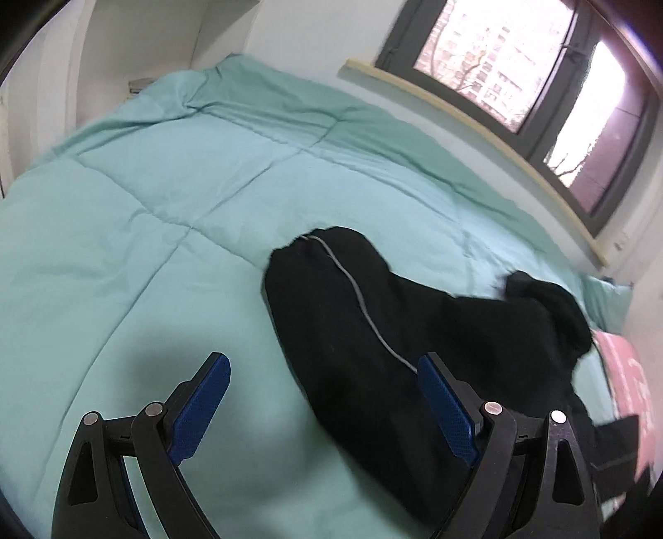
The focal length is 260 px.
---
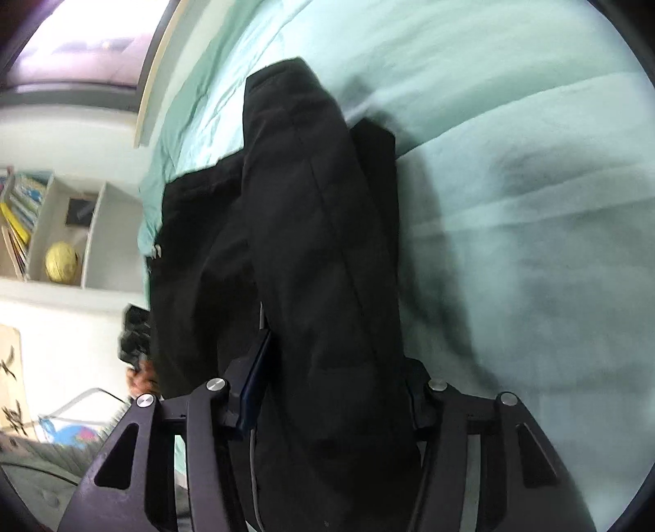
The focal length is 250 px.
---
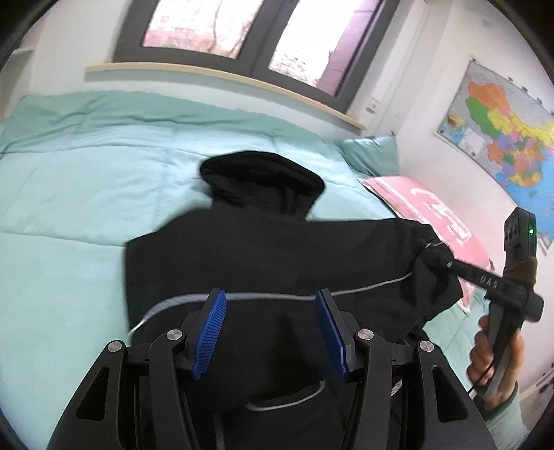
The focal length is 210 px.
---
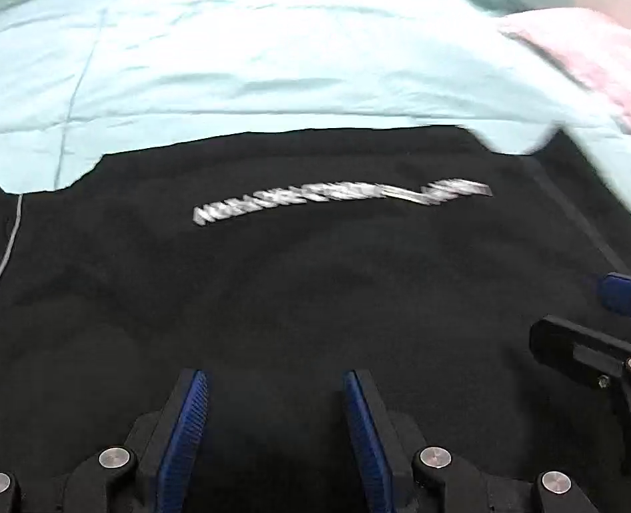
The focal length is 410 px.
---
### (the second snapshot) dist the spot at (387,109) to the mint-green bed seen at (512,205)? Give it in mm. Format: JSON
{"value_mm": 111}

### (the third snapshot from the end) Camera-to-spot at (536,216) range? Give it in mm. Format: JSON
{"value_mm": 86}

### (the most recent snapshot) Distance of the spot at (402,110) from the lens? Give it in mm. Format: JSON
{"value_mm": 409}

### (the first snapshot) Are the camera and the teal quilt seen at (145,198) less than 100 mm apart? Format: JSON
{"value": false}

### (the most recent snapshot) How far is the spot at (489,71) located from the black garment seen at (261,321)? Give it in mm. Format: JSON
{"value_mm": 564}

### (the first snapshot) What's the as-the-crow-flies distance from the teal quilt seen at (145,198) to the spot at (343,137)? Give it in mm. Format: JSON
{"value_mm": 439}

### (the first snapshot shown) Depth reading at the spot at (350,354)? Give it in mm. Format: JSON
{"value_mm": 180}

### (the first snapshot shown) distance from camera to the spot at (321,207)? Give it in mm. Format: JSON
{"value_mm": 324}

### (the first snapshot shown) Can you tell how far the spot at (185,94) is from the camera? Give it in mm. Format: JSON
{"value_mm": 332}

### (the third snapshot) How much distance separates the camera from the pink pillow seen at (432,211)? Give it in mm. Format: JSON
{"value_mm": 660}

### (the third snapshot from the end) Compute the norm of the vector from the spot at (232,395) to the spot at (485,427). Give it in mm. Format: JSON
{"value_mm": 91}

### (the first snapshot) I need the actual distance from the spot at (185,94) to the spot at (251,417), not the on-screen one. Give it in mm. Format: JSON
{"value_mm": 529}

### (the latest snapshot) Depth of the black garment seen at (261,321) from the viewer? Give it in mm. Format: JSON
{"value_mm": 148}

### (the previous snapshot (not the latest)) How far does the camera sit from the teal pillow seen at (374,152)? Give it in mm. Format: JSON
{"value_mm": 832}

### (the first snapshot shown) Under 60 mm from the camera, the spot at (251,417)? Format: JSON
{"value": false}

